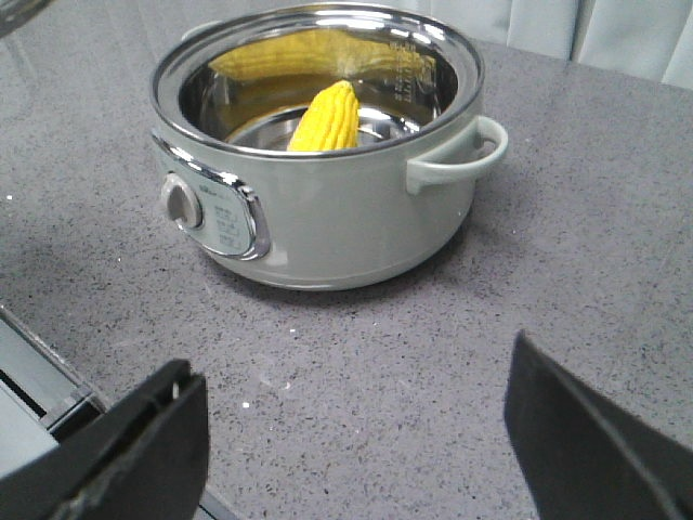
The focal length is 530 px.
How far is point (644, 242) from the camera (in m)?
0.436
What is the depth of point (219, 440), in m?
0.326
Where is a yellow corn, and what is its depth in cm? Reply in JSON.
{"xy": [325, 116], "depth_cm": 42.1}
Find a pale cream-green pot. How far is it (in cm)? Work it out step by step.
Position in the image: (325, 216)
Opposite edges: (166, 171), (495, 121)
Span in the image = √((495 − 166)² + (171 − 121)²) = 333 px
Real span ≈ 22.0 cm
Distance = focal length × real span / span in the image = 530 × 22.0 / 333 = 35.0 cm
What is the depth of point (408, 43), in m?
0.446
